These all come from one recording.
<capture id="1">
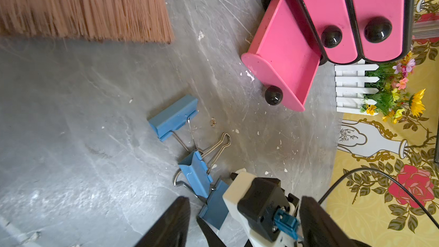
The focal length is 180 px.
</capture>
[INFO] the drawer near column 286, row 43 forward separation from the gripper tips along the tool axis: 28 centimetres
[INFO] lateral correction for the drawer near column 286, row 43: right
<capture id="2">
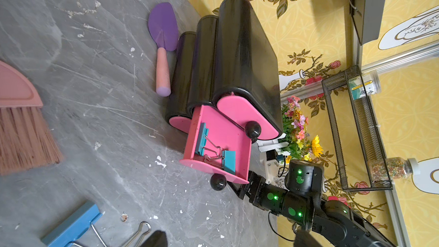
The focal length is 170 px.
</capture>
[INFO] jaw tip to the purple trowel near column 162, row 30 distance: 40 centimetres
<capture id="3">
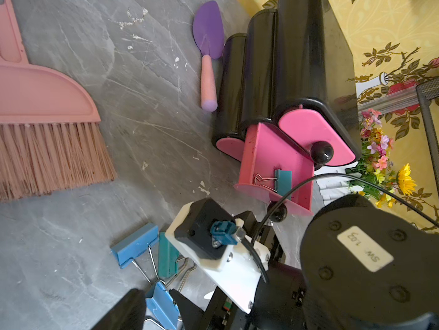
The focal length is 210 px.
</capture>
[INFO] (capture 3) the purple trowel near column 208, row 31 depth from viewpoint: 38 centimetres
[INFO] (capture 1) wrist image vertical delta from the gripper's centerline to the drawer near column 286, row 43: 4 centimetres up
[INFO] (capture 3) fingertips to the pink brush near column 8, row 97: 19 centimetres to the left; 7 centimetres up; 13 centimetres forward
